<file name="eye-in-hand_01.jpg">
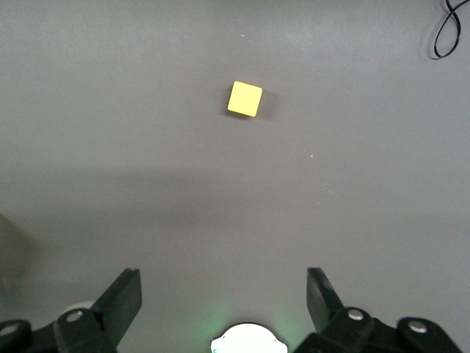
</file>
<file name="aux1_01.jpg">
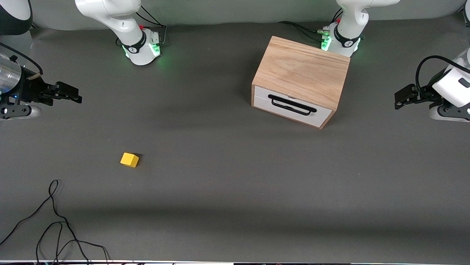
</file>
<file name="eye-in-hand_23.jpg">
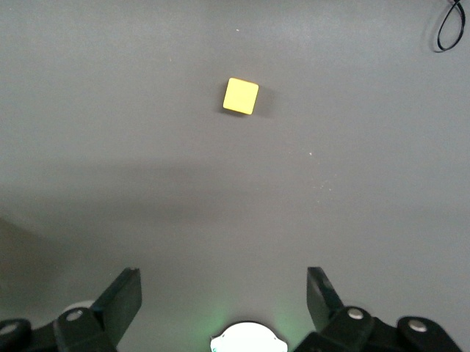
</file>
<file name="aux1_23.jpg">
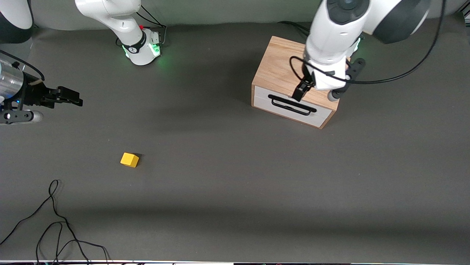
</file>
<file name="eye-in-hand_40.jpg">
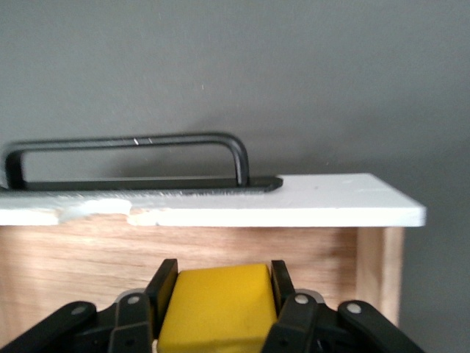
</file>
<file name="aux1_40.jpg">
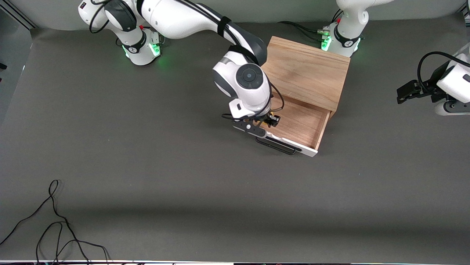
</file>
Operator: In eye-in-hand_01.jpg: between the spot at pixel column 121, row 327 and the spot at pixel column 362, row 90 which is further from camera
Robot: spot at pixel column 362, row 90
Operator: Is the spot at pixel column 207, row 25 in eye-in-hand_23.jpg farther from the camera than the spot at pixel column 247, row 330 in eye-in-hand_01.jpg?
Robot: no
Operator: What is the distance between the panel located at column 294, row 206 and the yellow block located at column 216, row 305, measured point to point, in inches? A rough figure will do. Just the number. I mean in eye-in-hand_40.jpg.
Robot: 2
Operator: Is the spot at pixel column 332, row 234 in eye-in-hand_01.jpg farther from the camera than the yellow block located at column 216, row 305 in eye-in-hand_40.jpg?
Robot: yes
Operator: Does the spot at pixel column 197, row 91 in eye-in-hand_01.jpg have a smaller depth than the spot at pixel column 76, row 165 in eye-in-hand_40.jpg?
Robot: no
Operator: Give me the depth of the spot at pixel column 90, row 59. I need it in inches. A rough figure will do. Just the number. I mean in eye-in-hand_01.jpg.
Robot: 21
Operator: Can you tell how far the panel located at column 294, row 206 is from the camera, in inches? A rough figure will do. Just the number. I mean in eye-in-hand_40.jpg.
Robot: 5
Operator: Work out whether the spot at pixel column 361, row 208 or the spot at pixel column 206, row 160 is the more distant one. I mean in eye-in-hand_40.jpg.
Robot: spot at pixel column 206, row 160
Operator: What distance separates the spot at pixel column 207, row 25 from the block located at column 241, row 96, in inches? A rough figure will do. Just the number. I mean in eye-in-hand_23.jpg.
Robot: 6
